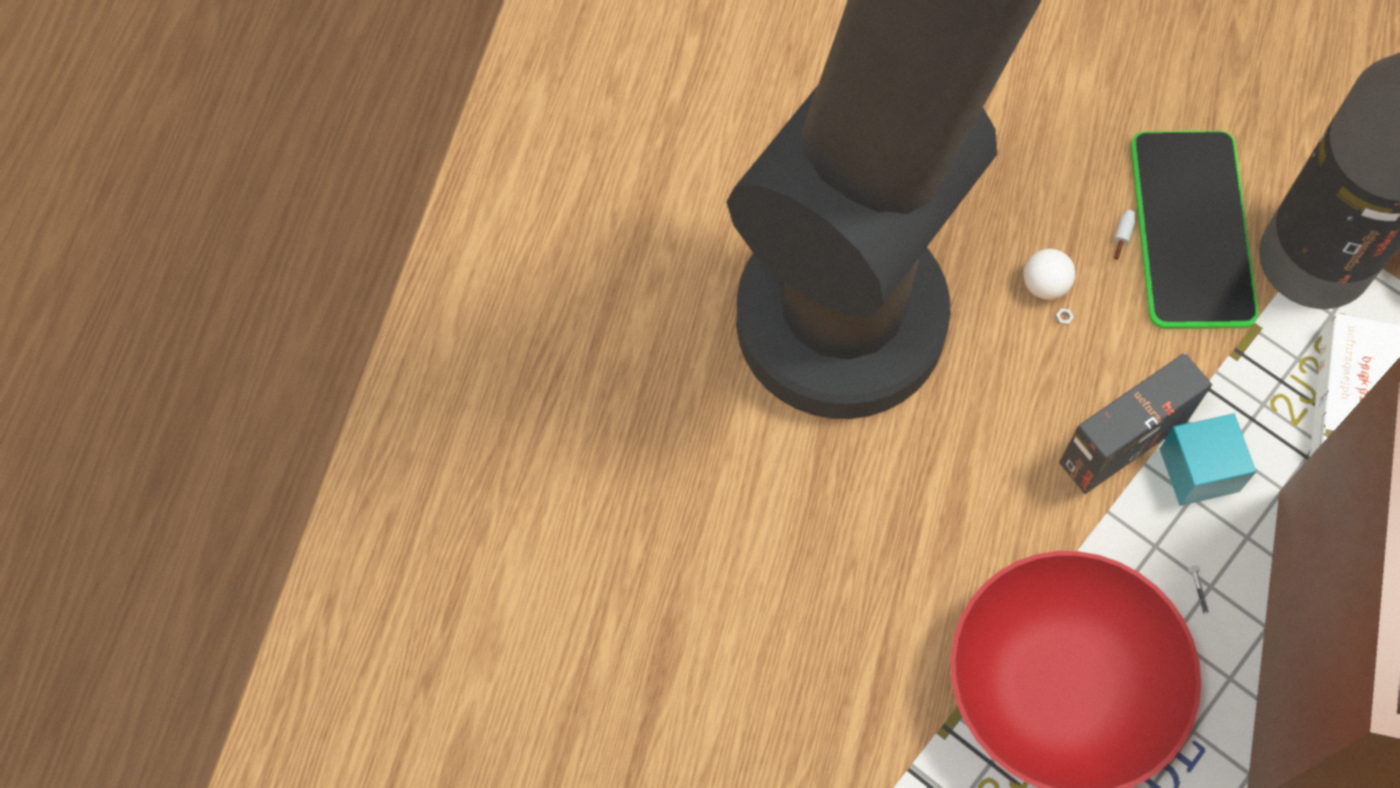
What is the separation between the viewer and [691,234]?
120.3cm

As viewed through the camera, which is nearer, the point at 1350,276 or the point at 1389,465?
the point at 1389,465

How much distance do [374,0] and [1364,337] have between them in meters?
1.58

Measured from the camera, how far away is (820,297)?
1013 mm

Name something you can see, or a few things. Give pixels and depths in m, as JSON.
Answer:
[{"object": "bolt", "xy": [1198, 587], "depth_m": 1.102}, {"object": "cube", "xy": [1207, 459], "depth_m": 1.096}]

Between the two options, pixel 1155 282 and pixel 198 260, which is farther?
pixel 198 260

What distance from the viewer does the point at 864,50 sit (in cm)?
81.1

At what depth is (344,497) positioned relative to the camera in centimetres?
113.7

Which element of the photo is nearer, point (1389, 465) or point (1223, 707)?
point (1389, 465)

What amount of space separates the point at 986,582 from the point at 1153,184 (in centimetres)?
31.7

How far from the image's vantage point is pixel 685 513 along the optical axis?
113.0 cm

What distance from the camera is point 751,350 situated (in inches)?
44.75

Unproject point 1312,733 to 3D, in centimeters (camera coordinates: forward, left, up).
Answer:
(94.8, -32.3, -17.9)

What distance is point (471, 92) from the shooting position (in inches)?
49.07

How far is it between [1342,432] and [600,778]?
18.57 inches

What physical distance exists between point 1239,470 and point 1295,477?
0.04 metres

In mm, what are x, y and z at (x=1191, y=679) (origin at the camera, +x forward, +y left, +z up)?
(1048, -286, -166)

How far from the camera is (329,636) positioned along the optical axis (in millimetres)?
1103
